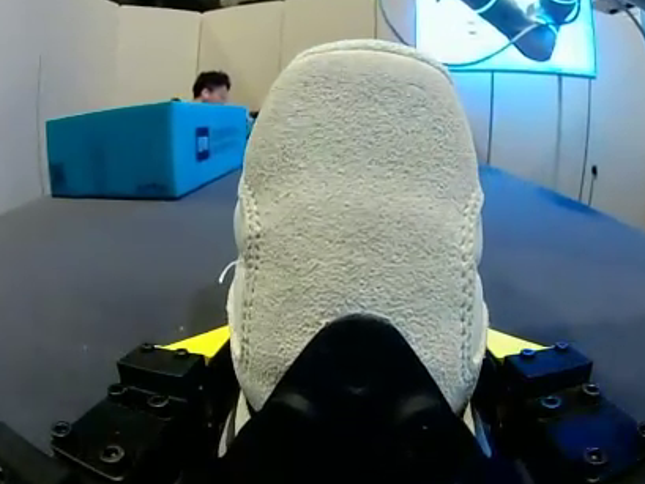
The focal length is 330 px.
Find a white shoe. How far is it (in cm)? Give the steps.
Pixel: (361, 201)
Edge pixels: (235, 224), (479, 227)
Size in pixels = √((479 - 235)² + (227 - 224)²) = 244 px
Actual size ≈ 7.2 cm
Distance = focal length · actual size / size in pixels = 330 · 7.2 / 244 = 9.7 cm
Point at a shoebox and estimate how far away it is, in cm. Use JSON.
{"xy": [161, 150], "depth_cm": 41.0}
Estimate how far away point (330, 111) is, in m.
0.09
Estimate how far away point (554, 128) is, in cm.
195.5
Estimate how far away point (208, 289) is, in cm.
20.4
